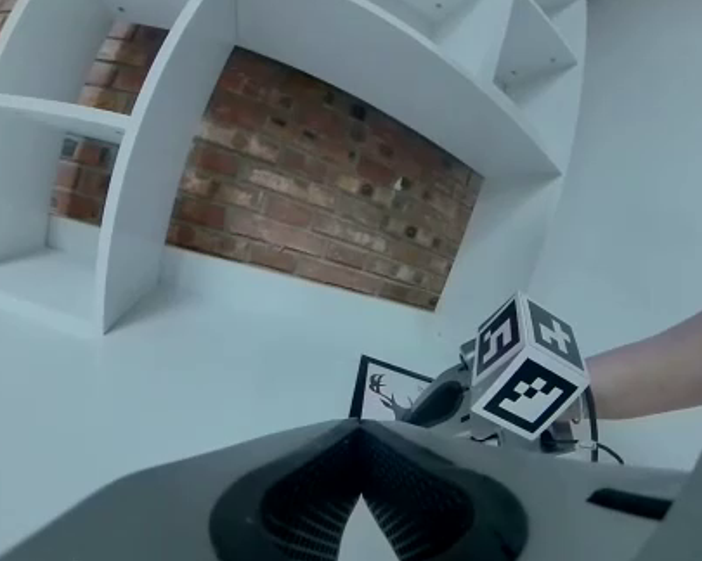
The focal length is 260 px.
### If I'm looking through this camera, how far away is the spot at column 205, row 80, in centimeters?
34.6 centimeters

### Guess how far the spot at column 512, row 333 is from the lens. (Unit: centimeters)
17.4 centimeters

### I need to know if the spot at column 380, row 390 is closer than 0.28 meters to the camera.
no

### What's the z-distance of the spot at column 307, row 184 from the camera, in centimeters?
60.0 centimeters

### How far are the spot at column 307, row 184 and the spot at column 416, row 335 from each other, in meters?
0.486 meters

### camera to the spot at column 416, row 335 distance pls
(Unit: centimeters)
69.9 centimeters

